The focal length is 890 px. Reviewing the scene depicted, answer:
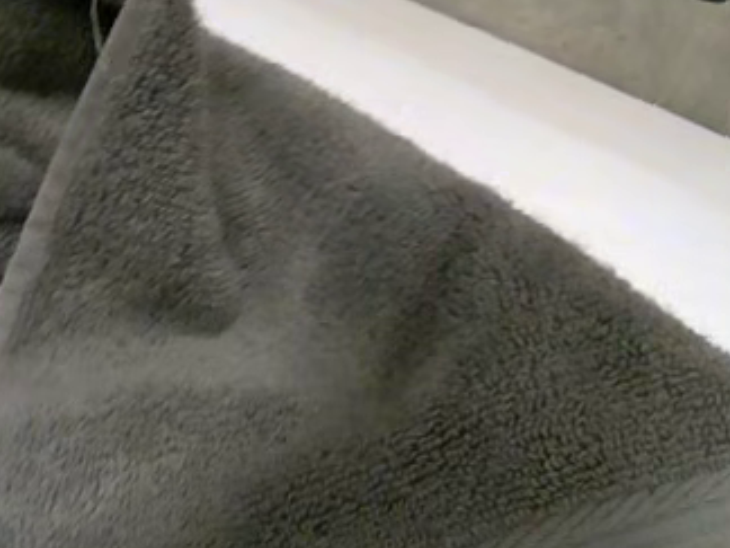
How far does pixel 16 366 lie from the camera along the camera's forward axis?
219 millimetres

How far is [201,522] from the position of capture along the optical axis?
0.193 meters

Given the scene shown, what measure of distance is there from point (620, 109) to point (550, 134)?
0.424 feet

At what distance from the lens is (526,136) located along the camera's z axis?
1.706 ft

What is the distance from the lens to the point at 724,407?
0.644 ft

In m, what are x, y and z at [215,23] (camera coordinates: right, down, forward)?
(-0.093, -0.156, 0.541)

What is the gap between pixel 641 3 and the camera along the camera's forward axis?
0.666 meters

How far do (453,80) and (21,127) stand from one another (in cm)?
36.8

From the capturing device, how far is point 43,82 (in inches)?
10.77

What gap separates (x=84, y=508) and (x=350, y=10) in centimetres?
55.9

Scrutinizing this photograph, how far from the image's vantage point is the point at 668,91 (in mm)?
672

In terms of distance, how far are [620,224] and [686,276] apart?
0.045m

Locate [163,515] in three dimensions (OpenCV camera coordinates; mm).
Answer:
(-43, 51, 193)

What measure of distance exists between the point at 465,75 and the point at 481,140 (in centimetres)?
13.3

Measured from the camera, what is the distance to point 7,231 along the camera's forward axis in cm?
26.1

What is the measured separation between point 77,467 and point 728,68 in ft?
1.921

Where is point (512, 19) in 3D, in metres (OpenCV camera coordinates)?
(0.124, -0.214, 0.733)

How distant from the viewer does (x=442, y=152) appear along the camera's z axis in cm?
45.5
